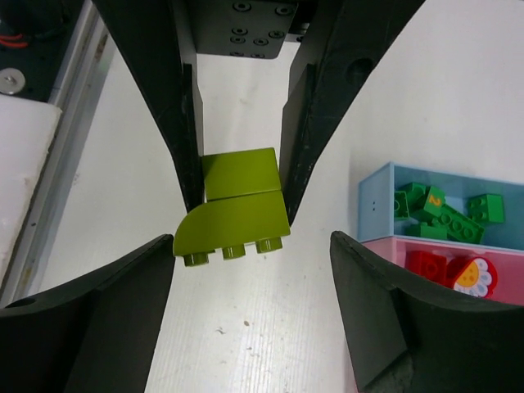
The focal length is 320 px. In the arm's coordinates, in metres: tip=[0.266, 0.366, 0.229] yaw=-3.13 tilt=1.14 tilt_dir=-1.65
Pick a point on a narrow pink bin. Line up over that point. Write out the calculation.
Narrow pink bin: at (508, 262)
Going straight down, the gripper lands at: (252, 240)
Gap right in the image ≈ 0.301 m
Gap up in the image ≈ -0.001 m
Image right, in the arm's axes = (cos(yaw), sin(yaw)) = (cos(-3.13), sin(-3.13)) = (-1.000, -0.012)
Image up, in the arm's axes = (-sin(yaw), cos(yaw)) = (0.012, -1.000)
Move = gap right × image right + gap up × image up = 0.301 × (-1.000, -0.012) + (-0.001) × (0.012, -1.000) = (-0.301, -0.003) m
New position = tip + move = (0.266, 0.366) + (-0.301, -0.003) = (-0.035, 0.363) m
Length of the move = √((-0.301)² + (-0.003)²) = 0.301 m
Already lined up (within 0.02 m)? 0.301 ≥ 0.02, so no
